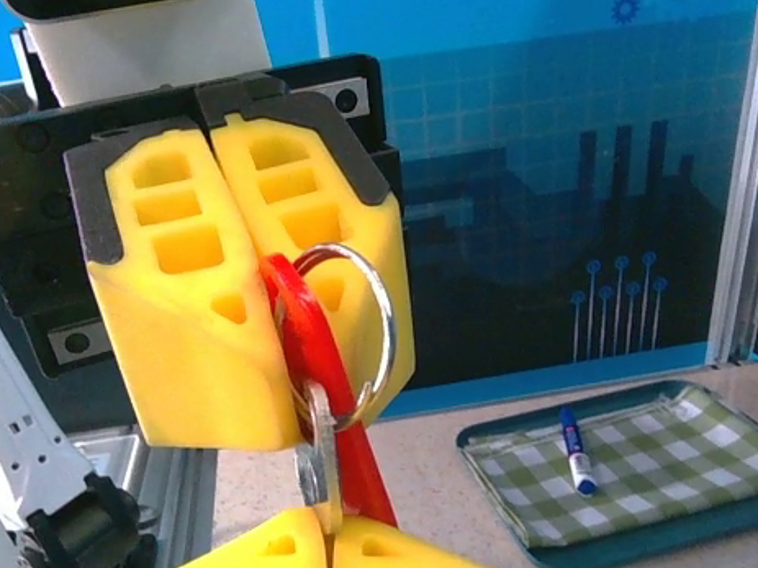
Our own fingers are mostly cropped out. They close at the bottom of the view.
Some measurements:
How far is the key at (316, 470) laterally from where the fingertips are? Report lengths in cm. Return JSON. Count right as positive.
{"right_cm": -0.2}
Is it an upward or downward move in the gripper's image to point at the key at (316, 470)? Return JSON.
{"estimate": "up"}
